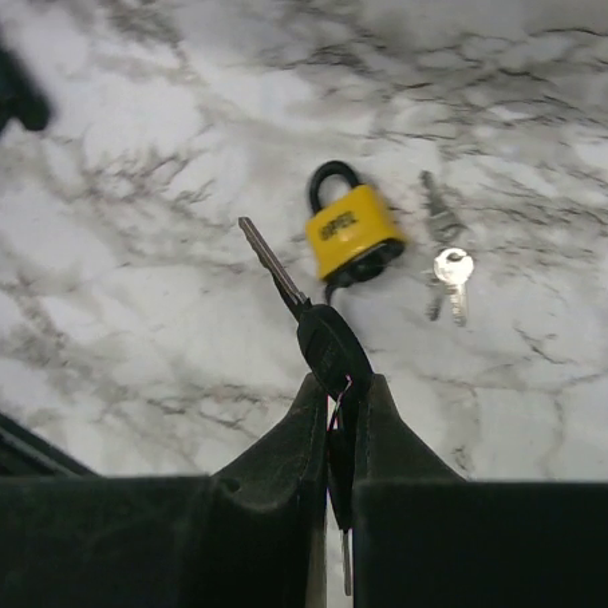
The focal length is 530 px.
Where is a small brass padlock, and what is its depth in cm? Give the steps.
Pixel: (352, 235)
Opposite edges: (310, 240), (384, 202)
Apparent size = sqrt((384 - 310)**2 + (240 - 202)**2) = 83 px
True size ~ 4.4 cm
Depth = focal length * true size / apparent size = 530 * 4.4 / 83 = 28.1 cm
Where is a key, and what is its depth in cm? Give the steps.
Pixel: (454, 265)
Opposite edges: (453, 248), (453, 315)
Apparent size = 315 - 248 = 67 px
True size ~ 3.5 cm
Depth = focal length * true size / apparent size = 530 * 3.5 / 67 = 27.7 cm
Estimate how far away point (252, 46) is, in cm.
32.1
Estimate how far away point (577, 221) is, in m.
0.257
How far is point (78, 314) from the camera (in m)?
0.370
